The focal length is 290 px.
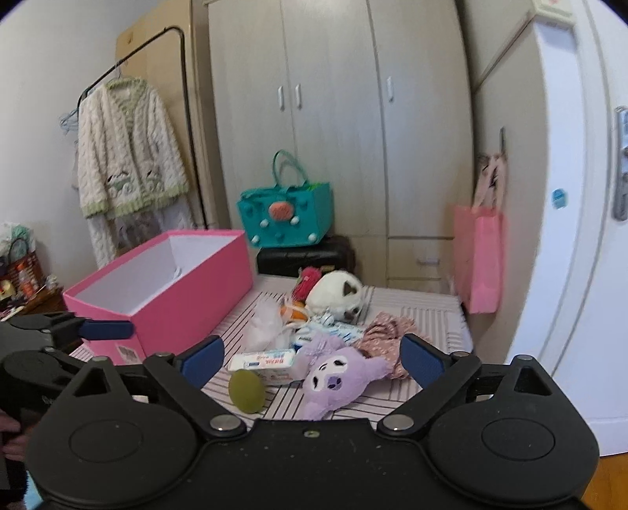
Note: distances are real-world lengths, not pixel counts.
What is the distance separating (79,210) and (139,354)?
1.663 meters

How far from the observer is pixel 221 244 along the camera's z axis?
0.541 meters

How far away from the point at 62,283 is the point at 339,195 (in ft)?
5.431

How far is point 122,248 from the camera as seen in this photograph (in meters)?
1.538

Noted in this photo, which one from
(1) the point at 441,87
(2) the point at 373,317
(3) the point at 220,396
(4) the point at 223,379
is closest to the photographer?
(3) the point at 220,396

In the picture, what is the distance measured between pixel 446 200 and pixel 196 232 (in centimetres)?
93.5

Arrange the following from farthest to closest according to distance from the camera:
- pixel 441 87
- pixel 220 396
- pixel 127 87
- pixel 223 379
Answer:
1. pixel 127 87
2. pixel 441 87
3. pixel 223 379
4. pixel 220 396

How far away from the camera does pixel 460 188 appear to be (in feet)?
3.298

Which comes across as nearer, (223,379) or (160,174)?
(223,379)

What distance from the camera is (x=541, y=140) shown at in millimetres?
376

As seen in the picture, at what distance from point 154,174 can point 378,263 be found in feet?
3.695

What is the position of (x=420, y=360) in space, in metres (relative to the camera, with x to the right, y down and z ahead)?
(0.047, 0.038, 0.116)

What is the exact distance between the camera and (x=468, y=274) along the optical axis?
76.0 centimetres

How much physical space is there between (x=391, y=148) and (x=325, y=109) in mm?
297

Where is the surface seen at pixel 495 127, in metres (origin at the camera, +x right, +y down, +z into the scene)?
(0.565, -0.444, 0.678)

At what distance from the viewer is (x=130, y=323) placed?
239 mm

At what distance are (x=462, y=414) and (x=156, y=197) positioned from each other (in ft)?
4.740

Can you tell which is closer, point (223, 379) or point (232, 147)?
point (223, 379)

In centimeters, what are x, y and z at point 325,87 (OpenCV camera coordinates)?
(5.4, -71.6, 96.3)

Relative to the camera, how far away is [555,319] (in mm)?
456

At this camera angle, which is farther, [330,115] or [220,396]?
[330,115]

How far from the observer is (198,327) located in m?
0.396

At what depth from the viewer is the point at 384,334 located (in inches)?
12.67
